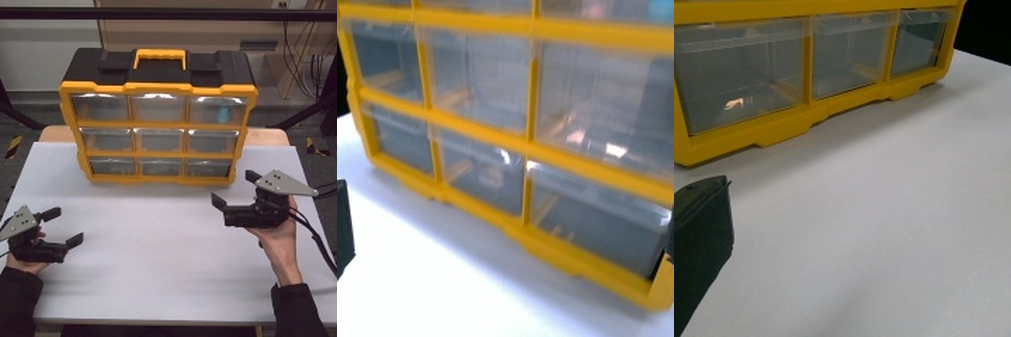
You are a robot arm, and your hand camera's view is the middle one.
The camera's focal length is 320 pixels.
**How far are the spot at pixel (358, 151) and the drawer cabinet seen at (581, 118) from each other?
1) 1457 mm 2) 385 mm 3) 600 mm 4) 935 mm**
2

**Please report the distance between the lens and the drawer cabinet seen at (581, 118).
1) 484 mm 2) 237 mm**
2

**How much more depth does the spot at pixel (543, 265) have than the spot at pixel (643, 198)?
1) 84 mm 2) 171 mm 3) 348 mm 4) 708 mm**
1

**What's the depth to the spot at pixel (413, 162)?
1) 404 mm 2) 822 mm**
1

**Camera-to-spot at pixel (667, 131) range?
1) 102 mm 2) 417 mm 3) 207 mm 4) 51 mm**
3

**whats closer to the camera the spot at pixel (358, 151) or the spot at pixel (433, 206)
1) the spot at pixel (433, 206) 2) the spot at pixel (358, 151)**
1

